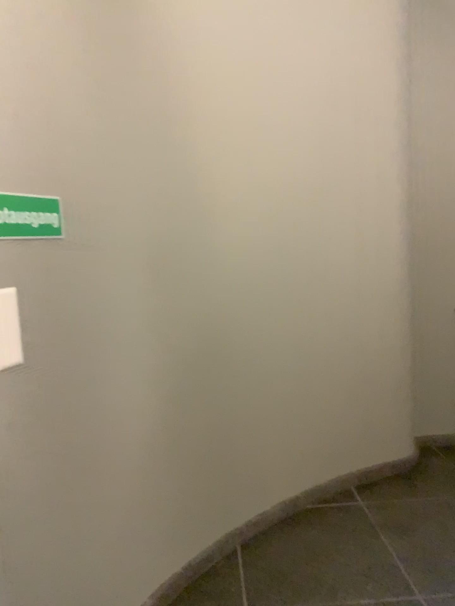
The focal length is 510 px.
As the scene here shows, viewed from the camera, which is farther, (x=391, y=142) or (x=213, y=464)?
(x=391, y=142)

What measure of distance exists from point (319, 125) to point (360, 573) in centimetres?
208

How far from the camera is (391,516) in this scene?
2.55m

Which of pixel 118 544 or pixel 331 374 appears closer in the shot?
pixel 118 544

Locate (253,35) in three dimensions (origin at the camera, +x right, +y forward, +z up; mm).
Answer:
(121, 2287, 1171)

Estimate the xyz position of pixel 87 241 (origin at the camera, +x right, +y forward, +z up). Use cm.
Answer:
(-45, 164, 18)

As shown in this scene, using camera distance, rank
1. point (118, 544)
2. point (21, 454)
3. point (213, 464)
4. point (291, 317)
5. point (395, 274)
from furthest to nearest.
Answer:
point (395, 274) → point (291, 317) → point (213, 464) → point (118, 544) → point (21, 454)

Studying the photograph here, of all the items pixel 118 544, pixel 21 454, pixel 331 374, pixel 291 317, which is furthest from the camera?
pixel 331 374

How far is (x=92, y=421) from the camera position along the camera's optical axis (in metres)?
1.67

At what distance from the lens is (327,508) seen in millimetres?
2619

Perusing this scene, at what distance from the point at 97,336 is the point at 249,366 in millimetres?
930

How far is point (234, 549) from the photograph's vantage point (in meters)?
2.27

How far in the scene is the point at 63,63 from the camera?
5.01ft

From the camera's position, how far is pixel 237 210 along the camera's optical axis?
231 cm

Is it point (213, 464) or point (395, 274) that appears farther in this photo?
point (395, 274)

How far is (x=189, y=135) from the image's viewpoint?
208 cm

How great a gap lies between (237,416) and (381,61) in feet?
6.70

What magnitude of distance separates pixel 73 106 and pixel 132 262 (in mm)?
550

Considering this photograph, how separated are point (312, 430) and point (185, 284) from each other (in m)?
1.20

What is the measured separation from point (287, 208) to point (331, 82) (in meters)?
0.71

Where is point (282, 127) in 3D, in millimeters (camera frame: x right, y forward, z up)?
(269, 2471, 818)

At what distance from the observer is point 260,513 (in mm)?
2502

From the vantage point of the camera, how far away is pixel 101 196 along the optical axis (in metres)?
1.69
